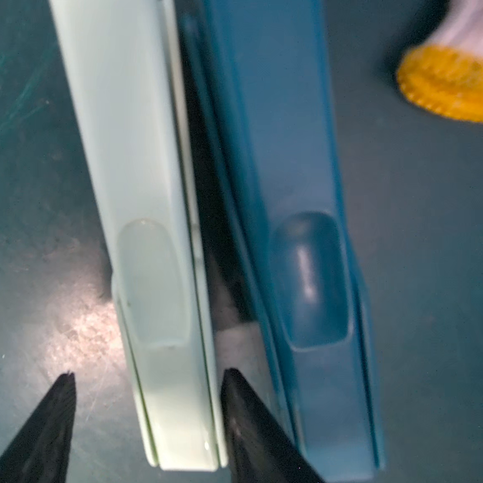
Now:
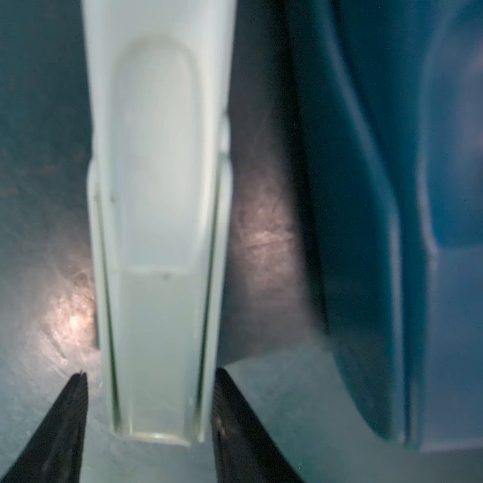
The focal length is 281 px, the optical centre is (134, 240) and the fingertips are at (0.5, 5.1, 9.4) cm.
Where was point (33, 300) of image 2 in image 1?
[34, 349]
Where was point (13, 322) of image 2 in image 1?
[17, 366]
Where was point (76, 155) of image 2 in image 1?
[72, 247]
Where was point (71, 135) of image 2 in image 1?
[68, 233]
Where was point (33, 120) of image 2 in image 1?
[40, 222]
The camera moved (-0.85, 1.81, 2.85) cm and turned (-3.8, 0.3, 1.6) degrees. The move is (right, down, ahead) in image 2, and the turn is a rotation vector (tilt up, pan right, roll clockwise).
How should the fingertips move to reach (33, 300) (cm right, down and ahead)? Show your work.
Same point in image 1: (34, 349)
Lens distortion: small, but non-square pixels can throw off triangulation
Depth by eye ~ 9.8 cm
Right of the camera = (x - centre x) * depth / focal length = (33 - 134) * 9.8 / 281 = -3.5 cm
Down from the camera = (y - centre y) * depth / focal length = (300 - 240) * 9.8 / 281 = 2.1 cm
Offset = (right, down, depth) - fingertips = (-3.5, 2.1, 9.8) - (0.5, 5.1, 9.4) = (-4.0, -3.0, 0.4) cm
Would the fingertips close on that exact spot? no
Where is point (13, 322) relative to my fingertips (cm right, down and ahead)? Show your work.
Same point in image 1: (17, 366)
Lens distortion: small, but non-square pixels can throw off triangulation
Depth by eye ~ 10.3 cm
Right of the camera ~ -4.4 cm
Down from the camera ~ 2.8 cm
Offset = (right, down, depth) - fingertips = (-4.4, 2.8, 10.3) - (0.5, 5.1, 9.4) = (-4.9, -2.3, 0.9) cm
Would the fingertips close on that exact spot? no
